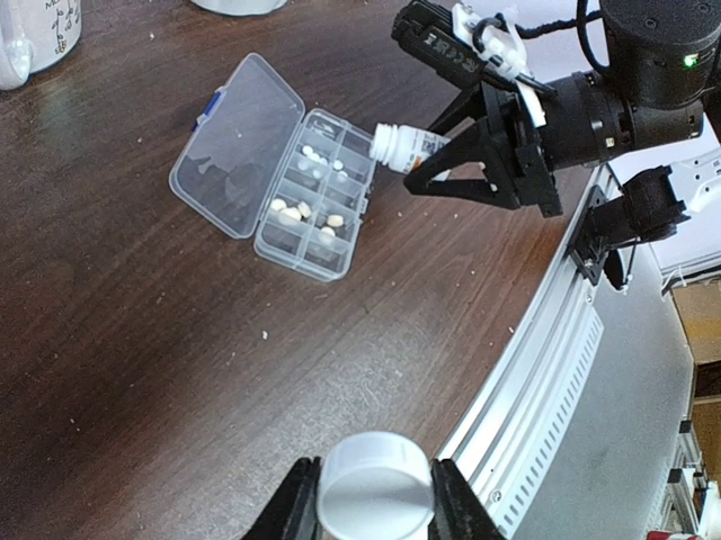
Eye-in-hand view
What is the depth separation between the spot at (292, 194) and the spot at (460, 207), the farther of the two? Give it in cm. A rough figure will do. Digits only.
10
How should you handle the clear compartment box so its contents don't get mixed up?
Keep it level and move it gently.
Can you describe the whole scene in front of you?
A dark wooden table holds an open clear plastic box with small white pieces, which look like pills, in some of its compartments. A black robot arm at the upper right holds a small white bottle with a label next to the box, and a round white object is held between black fingers at the bottom of the view. Parts of white containers show along the top edge, and a metal rail runs along the table's edge on the right.
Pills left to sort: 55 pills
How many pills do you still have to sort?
55 pills
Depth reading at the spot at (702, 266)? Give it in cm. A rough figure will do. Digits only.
55
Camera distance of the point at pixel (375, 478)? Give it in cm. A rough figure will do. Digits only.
8
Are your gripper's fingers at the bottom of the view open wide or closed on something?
Closed on something.
